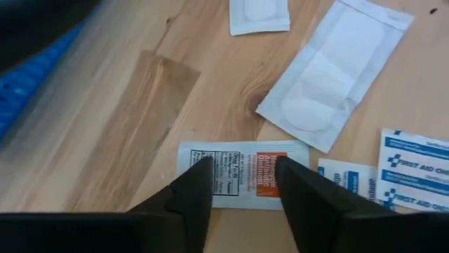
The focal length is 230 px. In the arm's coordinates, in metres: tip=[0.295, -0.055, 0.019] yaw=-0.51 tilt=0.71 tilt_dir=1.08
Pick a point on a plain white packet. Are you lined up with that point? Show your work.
Plain white packet: at (313, 98)
Spot straight below the gripper: (247, 168)
Offset right in the picture ≈ 0.031 m
Offset up in the picture ≈ 0.030 m
Picture right, in the arm's axes = (cos(yaw), sin(yaw)) = (cos(-0.51), sin(-0.51)) = (0.873, -0.488)
Picture up, in the arm's axes = (-sin(yaw), cos(yaw)) = (0.488, 0.873)
Move = offset right × picture right + offset up × picture up = 0.031 × (0.873, -0.488) + 0.030 × (0.488, 0.873) = (0.042, 0.011) m
New position = tip + move = (0.295, -0.055) + (0.042, 0.011) = (0.337, -0.044) m
Length of the move = √(0.042² + 0.011²) = 0.043 m
Lined up (within 0.02 m)? 0.043 ≥ 0.02, so no
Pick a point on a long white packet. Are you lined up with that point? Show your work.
Long white packet: at (245, 188)
Spot straight below the gripper: (247, 168)
Offset right in the picture ≈ -0.001 m
Offset up in the picture ≈ -0.010 m
Picture right, in the arm's axes = (cos(yaw), sin(yaw)) = (cos(-0.51), sin(-0.51)) = (0.873, -0.488)
Picture up, in the arm's axes = (-sin(yaw), cos(yaw)) = (0.488, 0.873)
Move = offset right × picture right + offset up × picture up = -0.001 × (0.873, -0.488) + (-0.010) × (0.488, 0.873) = (-0.006, -0.008) m
New position = tip + move = (0.295, -0.055) + (-0.006, -0.008) = (0.289, -0.063) m
Length of the move = √((-0.006)² + (-0.008)²) = 0.010 m
Lined up (within 0.02 m)? 0.010 < 0.02, so yes
